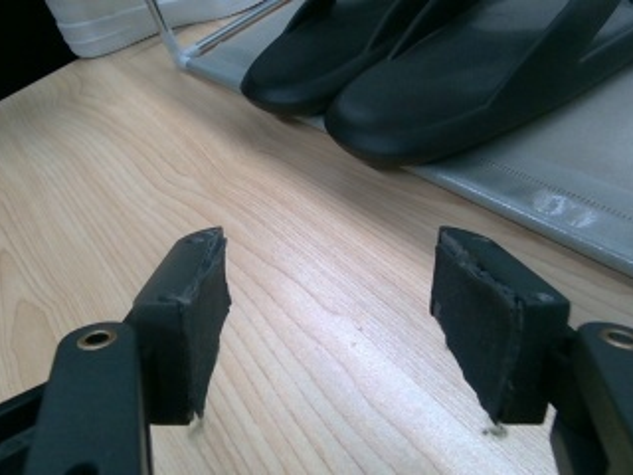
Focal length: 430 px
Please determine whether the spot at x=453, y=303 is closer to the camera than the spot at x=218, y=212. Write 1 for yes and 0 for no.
1
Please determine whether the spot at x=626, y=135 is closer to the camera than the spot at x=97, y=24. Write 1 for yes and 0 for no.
1
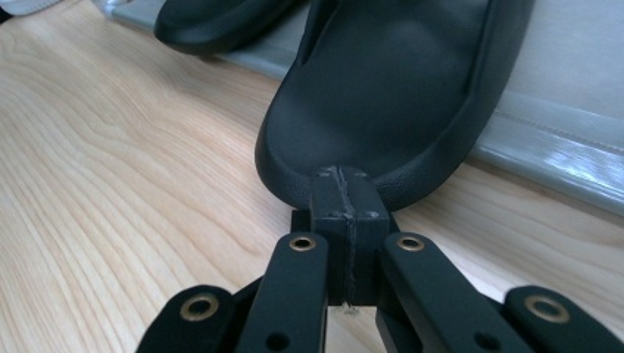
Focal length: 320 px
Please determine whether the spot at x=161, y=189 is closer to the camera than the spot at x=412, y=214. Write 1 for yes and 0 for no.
0
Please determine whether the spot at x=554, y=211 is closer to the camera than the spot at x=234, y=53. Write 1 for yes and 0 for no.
1
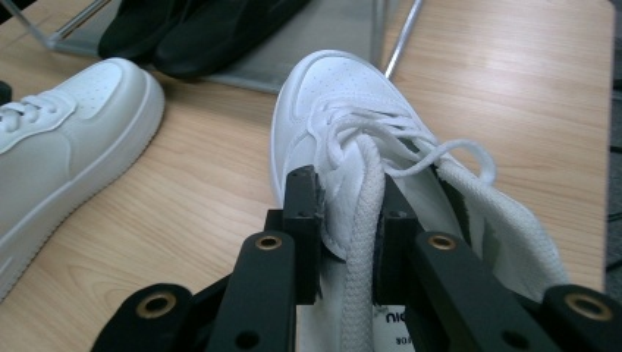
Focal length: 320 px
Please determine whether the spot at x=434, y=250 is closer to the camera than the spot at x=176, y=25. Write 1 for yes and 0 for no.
1
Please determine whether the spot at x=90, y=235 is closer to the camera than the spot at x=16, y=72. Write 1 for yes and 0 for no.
1
